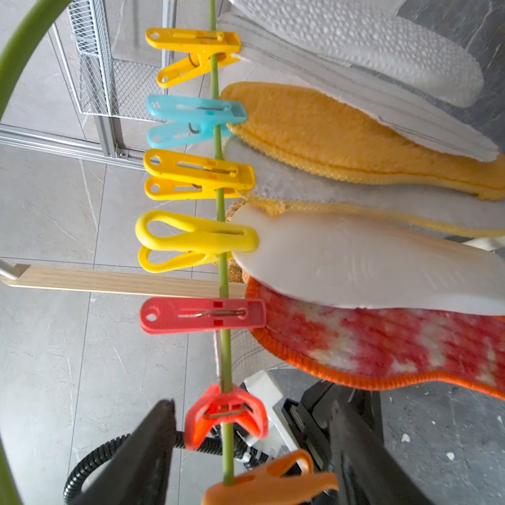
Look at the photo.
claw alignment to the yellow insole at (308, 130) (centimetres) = 3 to the right, 7 up
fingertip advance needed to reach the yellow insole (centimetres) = 13
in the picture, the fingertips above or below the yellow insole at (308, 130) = below
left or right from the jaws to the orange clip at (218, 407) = left
